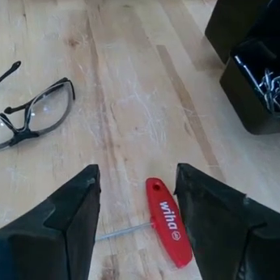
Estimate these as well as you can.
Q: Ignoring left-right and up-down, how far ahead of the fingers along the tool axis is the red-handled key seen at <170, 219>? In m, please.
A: 0.083 m
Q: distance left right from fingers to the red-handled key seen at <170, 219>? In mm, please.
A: 37 mm right
